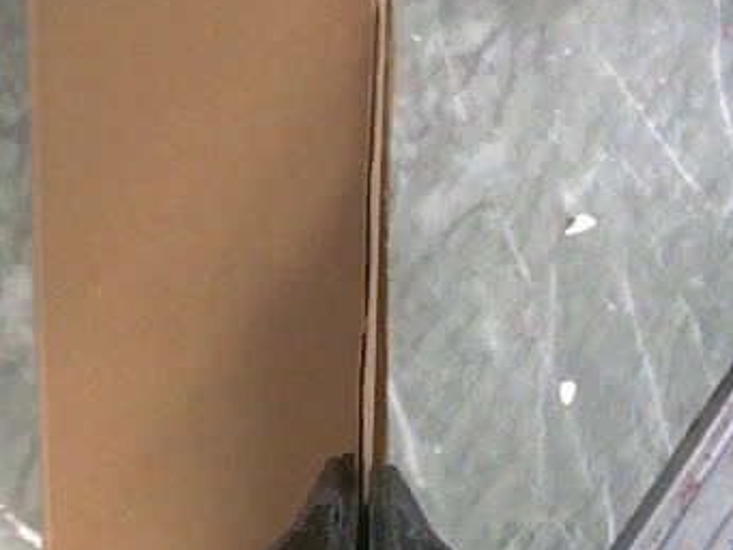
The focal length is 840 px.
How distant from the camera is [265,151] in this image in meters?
0.18

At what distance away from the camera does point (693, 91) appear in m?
0.39

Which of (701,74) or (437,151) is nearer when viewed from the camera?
(437,151)

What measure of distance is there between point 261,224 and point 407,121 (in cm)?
15.0

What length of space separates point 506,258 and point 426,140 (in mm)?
58

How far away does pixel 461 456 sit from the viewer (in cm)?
33.0

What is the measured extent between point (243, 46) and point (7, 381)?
0.432 feet

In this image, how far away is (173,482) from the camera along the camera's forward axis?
190 millimetres

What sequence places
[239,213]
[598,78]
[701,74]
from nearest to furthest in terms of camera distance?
[239,213] < [598,78] < [701,74]

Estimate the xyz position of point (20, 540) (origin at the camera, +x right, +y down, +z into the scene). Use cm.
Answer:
(-10.6, 8.1, 25.0)

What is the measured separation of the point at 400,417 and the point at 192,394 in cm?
14.1

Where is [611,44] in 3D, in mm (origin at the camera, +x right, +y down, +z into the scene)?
(104, -97, 366)

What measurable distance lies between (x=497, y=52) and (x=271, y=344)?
7.94 inches

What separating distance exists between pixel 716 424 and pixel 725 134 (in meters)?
0.14

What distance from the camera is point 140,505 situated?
0.643 ft

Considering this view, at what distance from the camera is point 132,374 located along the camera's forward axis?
0.20 metres

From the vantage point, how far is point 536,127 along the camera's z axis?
34.7 cm

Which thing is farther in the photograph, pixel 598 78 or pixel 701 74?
pixel 701 74

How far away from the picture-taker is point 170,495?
19.1 cm

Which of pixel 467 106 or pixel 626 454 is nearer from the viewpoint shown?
pixel 467 106

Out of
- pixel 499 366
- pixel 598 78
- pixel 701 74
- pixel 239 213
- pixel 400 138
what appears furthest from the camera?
pixel 701 74

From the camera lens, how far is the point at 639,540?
0.38 m

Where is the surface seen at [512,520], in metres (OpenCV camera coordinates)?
(0.061, 0.103, 0.344)
